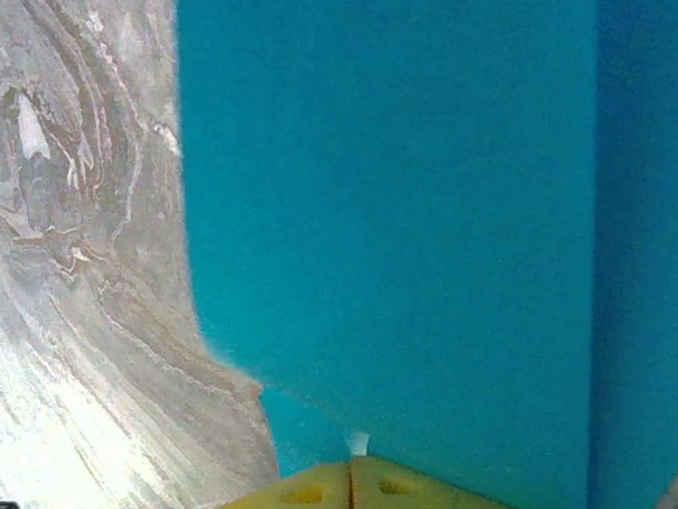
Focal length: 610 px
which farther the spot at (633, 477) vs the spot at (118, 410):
The spot at (118, 410).
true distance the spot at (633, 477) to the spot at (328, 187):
4.9 centimetres.
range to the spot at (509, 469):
7.1 centimetres.
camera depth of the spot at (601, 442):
6.2 centimetres.
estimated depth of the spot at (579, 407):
6.3 centimetres.
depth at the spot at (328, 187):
8.2 centimetres.
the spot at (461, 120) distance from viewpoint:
6.4 centimetres.
